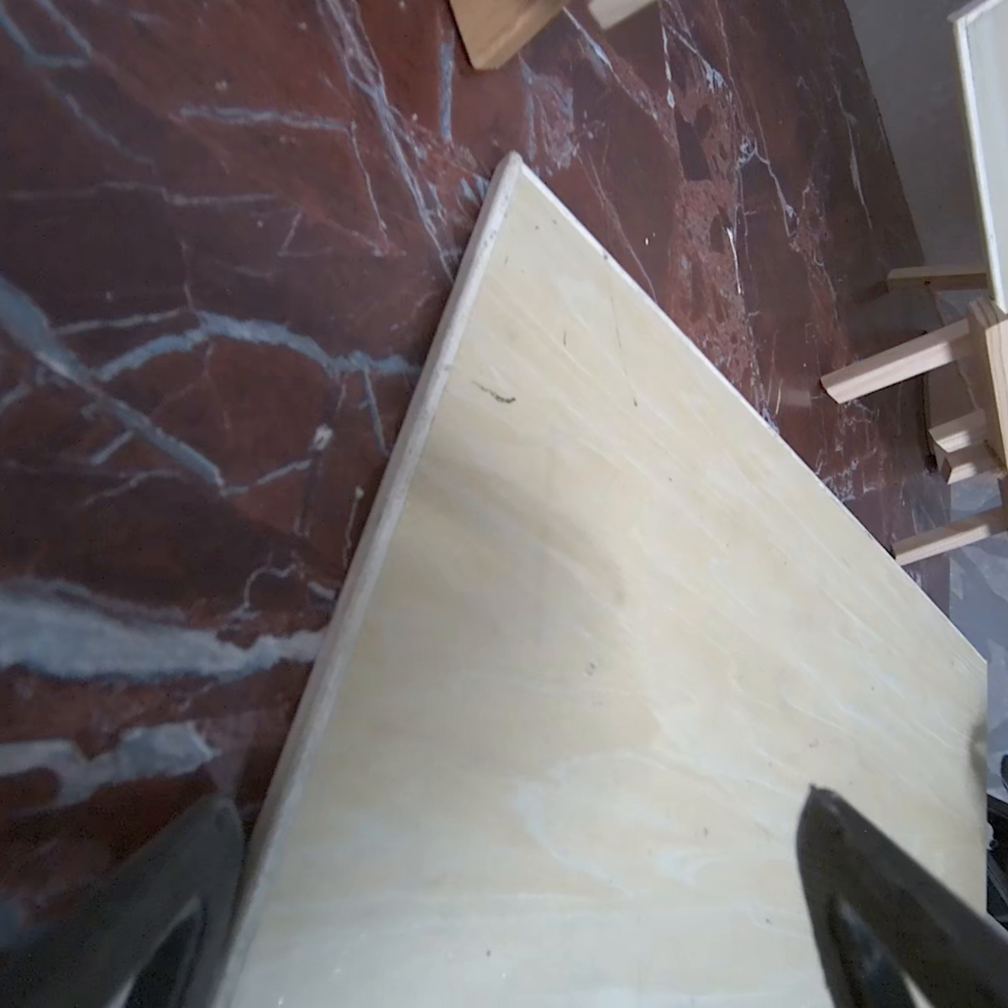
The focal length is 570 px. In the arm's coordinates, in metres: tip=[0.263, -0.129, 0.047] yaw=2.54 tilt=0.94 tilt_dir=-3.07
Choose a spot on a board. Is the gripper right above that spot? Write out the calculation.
Board: pixel (632, 642)
Spot straight below the gripper: (406, 770)
Offset right in the picture: about 0.076 m
Offset up in the picture: about 0.016 m
Picture right, in the arm's axes = (cos(yaw), sin(yaw)) = (cos(2.54), sin(2.54)) = (-0.824, 0.566)
Picture up, in the arm's axes = (-sin(yaw), cos(yaw)) = (-0.566, -0.824)
Move = offset right * picture right + offset up * picture up = 0.076 * (-0.824, 0.566) + 0.016 * (-0.566, -0.824) = (-0.072, 0.030) m
Goal = tip + move = (0.263, -0.129) + (-0.072, 0.030) = (0.191, -0.099) m
Length of the move = sqrt((-0.072)^2 + 0.030^2) = 0.078 m
Lined up (within 0.02 m)? 0.078 >= 0.02, so no
